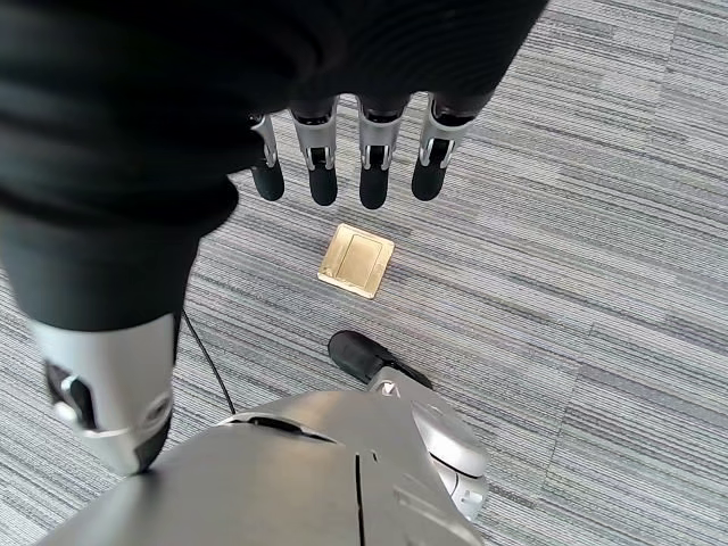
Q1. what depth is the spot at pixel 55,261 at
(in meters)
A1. Measured from the camera, the spot at pixel 55,261 is 0.050m away.

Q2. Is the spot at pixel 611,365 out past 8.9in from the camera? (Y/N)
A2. Y

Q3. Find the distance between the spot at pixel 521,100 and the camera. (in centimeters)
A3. The spot at pixel 521,100 appears at a camera distance of 62.7cm.

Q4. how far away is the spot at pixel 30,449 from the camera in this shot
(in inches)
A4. The depth of the spot at pixel 30,449 is 24.2in.

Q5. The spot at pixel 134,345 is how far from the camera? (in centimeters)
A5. From the lens, the spot at pixel 134,345 is about 6.2cm away.

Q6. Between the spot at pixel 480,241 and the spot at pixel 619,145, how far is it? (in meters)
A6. The segment joining the spot at pixel 619,145 and the spot at pixel 480,241 has a length of 0.282m.

